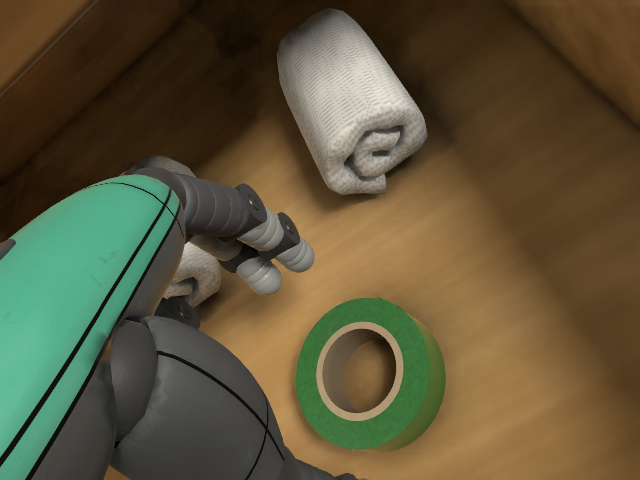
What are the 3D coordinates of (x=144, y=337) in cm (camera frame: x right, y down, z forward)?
(-3.2, 1.8, 9.7)

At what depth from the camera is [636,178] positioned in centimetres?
20.7

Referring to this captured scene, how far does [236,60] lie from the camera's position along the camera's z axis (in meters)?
0.387

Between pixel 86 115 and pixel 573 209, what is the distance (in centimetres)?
42.8

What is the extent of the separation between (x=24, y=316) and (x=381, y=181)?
0.197 metres

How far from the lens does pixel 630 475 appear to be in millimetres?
173

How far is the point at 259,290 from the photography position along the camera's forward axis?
21.8cm

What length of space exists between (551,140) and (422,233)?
0.070 metres

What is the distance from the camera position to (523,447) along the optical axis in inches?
7.59

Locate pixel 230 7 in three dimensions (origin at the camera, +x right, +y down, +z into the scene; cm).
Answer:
(-7.1, -18.6, 42.0)

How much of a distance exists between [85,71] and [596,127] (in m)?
0.416

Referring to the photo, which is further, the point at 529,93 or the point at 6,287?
the point at 529,93

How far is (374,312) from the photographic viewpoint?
225 mm

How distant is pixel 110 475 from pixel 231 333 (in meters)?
0.107

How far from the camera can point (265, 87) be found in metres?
0.356

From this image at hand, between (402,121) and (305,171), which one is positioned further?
(305,171)

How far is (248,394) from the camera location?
105mm

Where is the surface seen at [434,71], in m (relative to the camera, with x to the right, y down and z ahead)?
(0.062, -0.091, 0.283)

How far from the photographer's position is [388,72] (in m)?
0.243

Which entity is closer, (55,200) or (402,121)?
(402,121)

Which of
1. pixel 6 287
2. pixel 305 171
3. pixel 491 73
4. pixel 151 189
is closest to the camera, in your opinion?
pixel 6 287

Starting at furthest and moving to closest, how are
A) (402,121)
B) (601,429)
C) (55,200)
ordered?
1. (55,200)
2. (402,121)
3. (601,429)

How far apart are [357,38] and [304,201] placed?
0.298 ft
